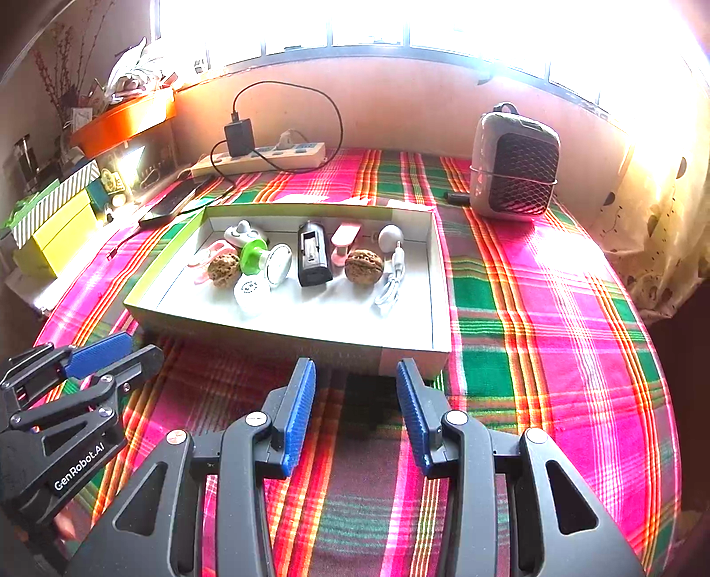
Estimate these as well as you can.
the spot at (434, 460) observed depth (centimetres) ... 6.5
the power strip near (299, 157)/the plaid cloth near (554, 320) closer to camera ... plaid cloth
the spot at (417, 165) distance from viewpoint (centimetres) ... 41.7
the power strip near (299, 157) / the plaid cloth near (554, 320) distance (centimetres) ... 41.1
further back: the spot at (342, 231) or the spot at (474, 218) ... spot at (474, 218)
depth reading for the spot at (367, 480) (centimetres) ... 12.2
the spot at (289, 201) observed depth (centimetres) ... 31.5
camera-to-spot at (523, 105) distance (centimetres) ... 34.0
